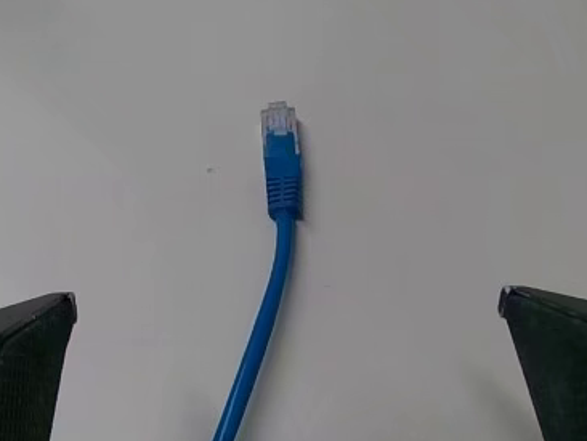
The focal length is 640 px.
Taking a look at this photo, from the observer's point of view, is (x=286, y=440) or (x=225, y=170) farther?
(x=225, y=170)

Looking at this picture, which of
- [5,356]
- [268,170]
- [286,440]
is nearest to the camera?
[5,356]

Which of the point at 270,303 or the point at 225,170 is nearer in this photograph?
the point at 270,303

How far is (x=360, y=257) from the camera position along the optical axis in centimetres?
18.1

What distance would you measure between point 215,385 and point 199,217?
55 mm

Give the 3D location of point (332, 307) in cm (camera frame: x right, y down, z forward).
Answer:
(1.0, 2.3, 17.2)

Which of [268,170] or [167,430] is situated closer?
[167,430]

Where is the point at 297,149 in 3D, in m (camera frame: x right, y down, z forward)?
(0.001, -0.021, 0.195)

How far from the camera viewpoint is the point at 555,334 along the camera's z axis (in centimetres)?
9.0

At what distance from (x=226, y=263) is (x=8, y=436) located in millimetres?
114

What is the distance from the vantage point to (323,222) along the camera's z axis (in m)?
0.189

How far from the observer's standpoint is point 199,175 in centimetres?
20.0

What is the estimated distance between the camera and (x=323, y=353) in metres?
0.163

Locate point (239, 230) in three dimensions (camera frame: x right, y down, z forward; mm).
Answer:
(-16, 3, 188)

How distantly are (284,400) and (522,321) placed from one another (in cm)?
7.2

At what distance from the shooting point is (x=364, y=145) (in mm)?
205

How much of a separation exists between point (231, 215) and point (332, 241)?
0.031 metres

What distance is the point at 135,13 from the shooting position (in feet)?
0.801

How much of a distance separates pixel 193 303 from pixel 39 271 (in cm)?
5.0

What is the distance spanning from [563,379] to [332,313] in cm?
8.6

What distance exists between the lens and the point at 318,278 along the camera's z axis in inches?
6.98

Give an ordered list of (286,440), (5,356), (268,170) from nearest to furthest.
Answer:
(5,356) < (286,440) < (268,170)

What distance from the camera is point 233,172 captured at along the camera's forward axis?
7.89 inches
